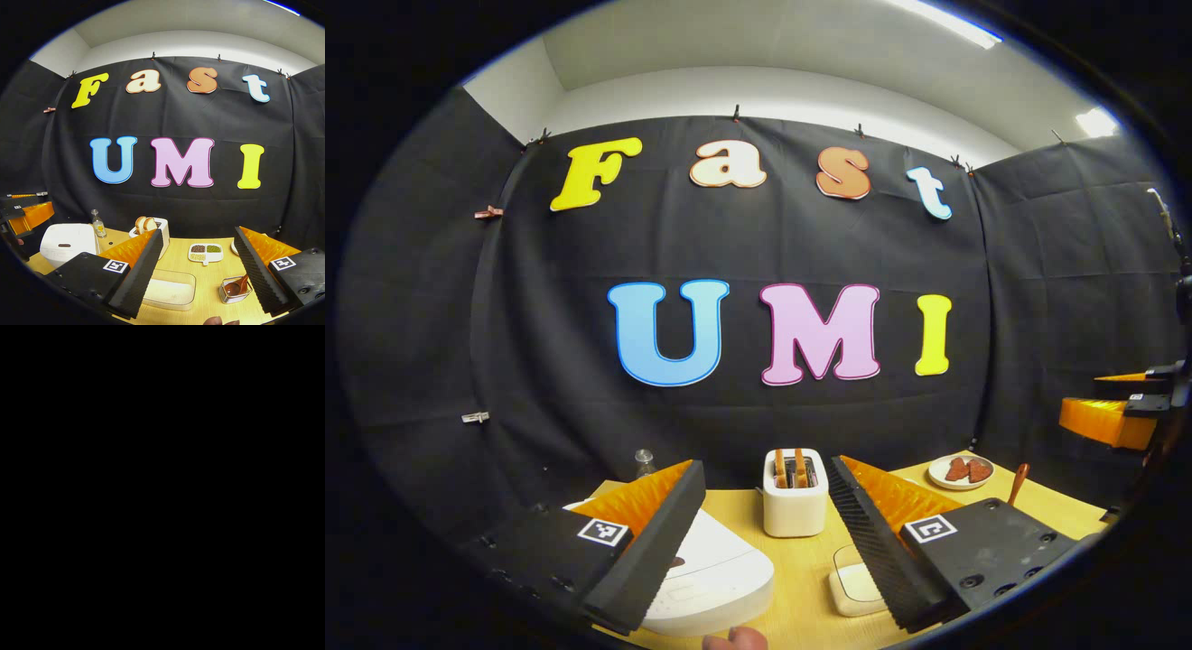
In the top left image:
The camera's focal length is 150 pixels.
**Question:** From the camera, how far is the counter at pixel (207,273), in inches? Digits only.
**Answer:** 15.0

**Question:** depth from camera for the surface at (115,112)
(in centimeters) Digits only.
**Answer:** 86.8

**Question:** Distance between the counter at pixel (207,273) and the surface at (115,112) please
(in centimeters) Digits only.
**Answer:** 108.2

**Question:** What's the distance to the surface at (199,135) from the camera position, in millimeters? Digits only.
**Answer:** 787

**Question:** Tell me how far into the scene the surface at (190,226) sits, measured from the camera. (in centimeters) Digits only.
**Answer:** 79.3

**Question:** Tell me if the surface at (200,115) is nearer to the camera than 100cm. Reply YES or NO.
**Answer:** YES

